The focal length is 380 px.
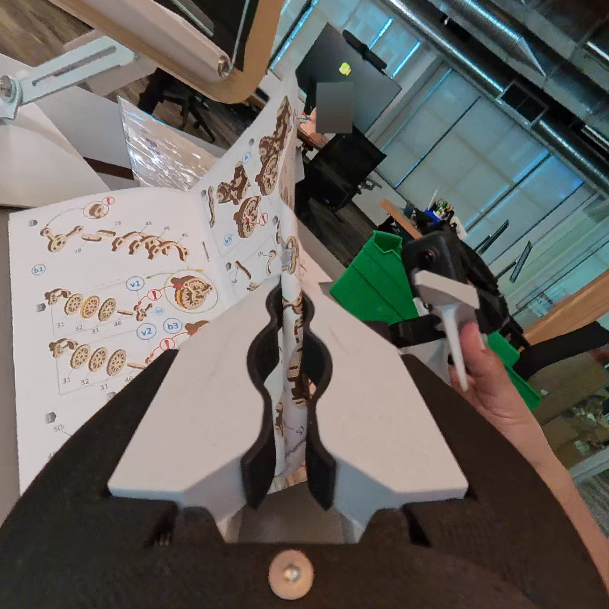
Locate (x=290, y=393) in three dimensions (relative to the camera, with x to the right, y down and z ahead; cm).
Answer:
(-0.5, 3.1, 12.7)

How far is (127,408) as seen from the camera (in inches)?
3.06

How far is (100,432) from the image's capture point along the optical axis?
7.2 cm

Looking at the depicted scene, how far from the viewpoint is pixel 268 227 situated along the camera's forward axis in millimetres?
158

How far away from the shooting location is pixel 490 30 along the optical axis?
462.6 centimetres

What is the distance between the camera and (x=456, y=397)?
0.272ft

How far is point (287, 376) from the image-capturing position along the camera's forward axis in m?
0.126

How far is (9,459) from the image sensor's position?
0.137m

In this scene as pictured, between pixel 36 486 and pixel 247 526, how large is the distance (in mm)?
147

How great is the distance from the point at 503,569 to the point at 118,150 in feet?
1.494

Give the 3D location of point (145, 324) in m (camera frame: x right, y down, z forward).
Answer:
(-0.075, 0.010, 0.175)

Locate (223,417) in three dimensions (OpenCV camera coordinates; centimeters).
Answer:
(-1.7, 2.4, 7.7)

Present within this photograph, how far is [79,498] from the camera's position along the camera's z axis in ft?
0.200

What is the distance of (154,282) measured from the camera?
0.606 feet
